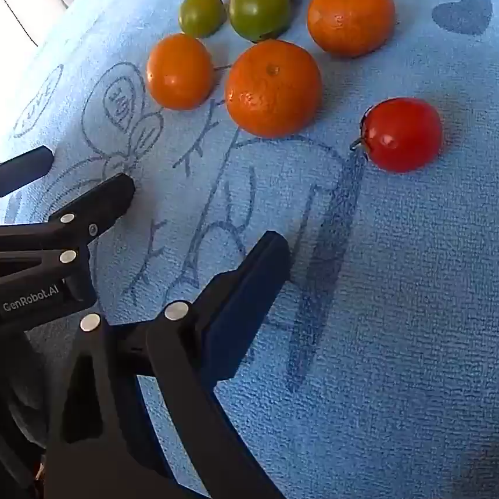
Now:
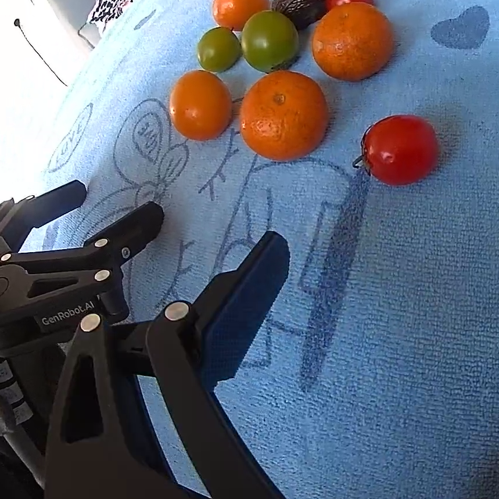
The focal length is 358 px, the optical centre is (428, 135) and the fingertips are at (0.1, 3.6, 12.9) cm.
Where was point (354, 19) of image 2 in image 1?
out of view
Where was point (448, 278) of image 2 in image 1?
[449, 273]
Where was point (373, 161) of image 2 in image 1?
[373, 145]
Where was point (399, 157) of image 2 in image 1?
[402, 142]
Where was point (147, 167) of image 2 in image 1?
[117, 136]
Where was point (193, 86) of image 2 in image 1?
[174, 51]
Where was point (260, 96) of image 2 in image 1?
[252, 66]
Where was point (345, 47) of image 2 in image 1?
[345, 20]
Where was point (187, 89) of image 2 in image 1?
[168, 54]
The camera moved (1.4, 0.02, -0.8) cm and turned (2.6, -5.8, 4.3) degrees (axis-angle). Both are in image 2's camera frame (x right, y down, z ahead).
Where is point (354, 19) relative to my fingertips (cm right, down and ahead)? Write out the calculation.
Match in image 1: out of view, so can't triangulate
Depth by eye ≈ 15.4 cm
Right of the camera ≈ -3.4 cm
Down from the camera ≈ -5.3 cm
From the fingertips = (right, down, depth) - fingertips = (-3.4, -5.3, 15.4) - (0.1, 3.6, 12.9) = (-3.5, -8.9, 2.5) cm
Between the fingers? no
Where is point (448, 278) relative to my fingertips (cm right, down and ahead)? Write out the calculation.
Match in image 1: (449, 273)
Lens distortion: small
With the camera's turn undone = (449, 273) rotated by (-2.6, 5.8, -4.3) degrees = (498, 290)
Disparity in x = 498 - 448 = 50 px
Pixels from centre = 498 - 428 = 70 px
Depth = (focal length * move right - pixels from centre * move ahead) / disparity = (358 * 1.4 - 70 * (-0.8)) / 50 = (501.2 - (-56)) / 50 = 557.2 / 50 = 11.1 cm
Right of the camera ≈ 0.7 cm
Down from the camera ≈ 4.7 cm
From the fingertips = (right, down, depth) - fingertips = (0.7, 4.7, 11.1) - (0.1, 3.6, 12.9) = (0.6, 1.1, -1.8) cm
Between the fingers? yes
